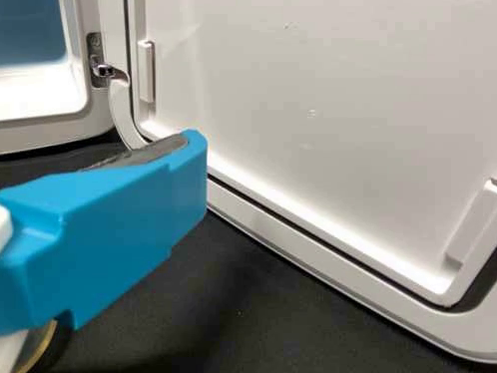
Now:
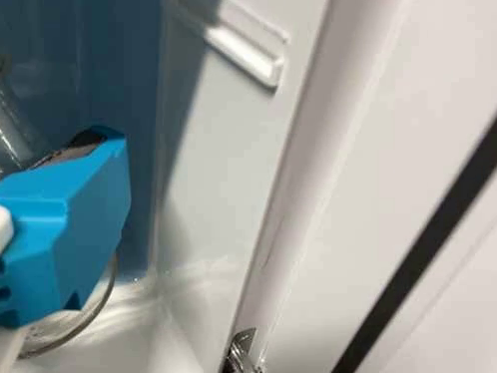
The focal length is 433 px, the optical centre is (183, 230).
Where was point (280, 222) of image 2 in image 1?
out of view
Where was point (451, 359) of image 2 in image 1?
out of view
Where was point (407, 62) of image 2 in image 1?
out of view
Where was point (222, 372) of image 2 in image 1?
[91, 84]
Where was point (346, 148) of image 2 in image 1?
out of view
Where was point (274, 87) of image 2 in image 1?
out of view
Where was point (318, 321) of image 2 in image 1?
out of view
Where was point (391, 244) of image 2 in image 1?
out of view
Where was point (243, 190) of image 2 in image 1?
out of view
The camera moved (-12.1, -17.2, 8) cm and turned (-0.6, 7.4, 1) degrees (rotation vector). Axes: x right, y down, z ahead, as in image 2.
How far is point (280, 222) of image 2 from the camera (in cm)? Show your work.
Same point in image 1: out of view, so can't triangulate
Depth ≈ 14.3 cm
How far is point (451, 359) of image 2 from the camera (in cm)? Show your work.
Same point in image 1: out of view, so can't triangulate
Depth ≈ 13.0 cm
